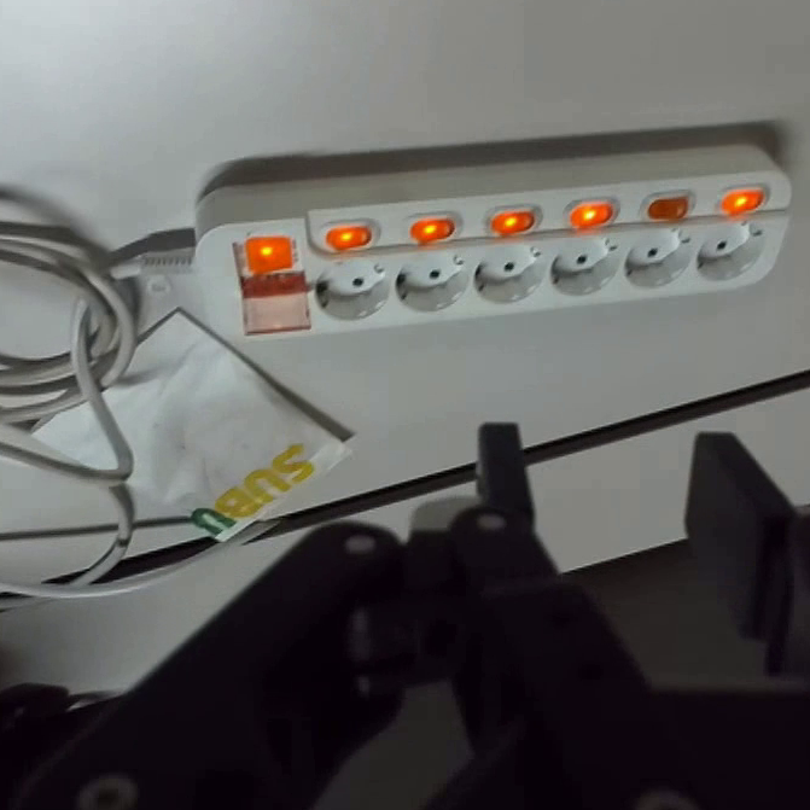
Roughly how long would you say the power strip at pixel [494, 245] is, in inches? 12.5 inches.
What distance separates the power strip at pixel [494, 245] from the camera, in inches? 18.0 inches.
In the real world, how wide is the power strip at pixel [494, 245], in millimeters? 81 millimeters.
